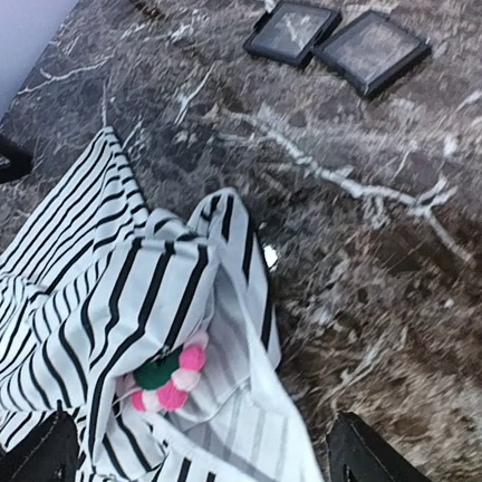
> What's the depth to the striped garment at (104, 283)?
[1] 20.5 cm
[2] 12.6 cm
1
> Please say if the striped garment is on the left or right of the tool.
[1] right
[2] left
2
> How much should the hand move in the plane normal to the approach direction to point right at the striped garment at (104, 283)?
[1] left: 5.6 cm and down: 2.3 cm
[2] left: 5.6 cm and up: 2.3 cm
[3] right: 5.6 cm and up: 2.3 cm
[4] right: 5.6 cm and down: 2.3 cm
1
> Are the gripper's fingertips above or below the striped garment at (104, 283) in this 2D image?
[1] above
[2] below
2
